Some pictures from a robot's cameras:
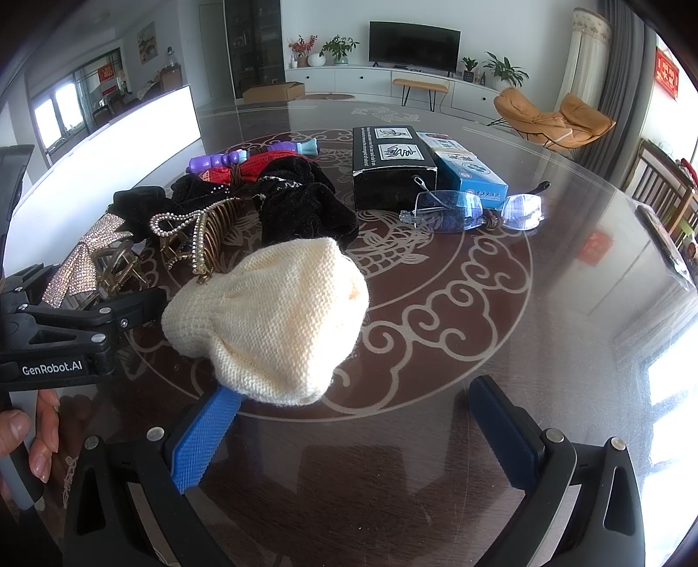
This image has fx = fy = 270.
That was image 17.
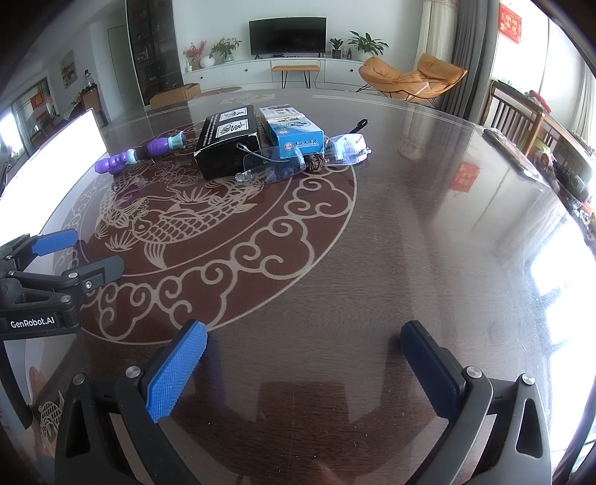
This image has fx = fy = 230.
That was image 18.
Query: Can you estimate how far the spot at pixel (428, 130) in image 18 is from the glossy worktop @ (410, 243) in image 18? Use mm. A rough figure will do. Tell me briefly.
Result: Around 281 millimeters, point to point.
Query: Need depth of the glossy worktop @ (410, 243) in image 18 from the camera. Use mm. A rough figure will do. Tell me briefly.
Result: Looks like 155 millimeters.
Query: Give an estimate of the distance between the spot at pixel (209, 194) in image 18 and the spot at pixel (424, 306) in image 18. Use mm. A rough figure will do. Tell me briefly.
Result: Roughly 189 millimeters.
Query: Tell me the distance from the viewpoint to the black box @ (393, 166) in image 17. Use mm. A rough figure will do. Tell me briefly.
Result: Close to 168 millimeters.
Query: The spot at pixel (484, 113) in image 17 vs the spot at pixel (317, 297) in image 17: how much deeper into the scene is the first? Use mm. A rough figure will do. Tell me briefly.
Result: Approximately 1784 millimeters.
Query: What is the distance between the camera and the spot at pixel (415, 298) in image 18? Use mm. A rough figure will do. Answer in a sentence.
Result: The depth is 128 millimeters.
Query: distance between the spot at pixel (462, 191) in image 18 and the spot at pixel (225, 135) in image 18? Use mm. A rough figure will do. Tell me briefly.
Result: Close to 246 millimeters.
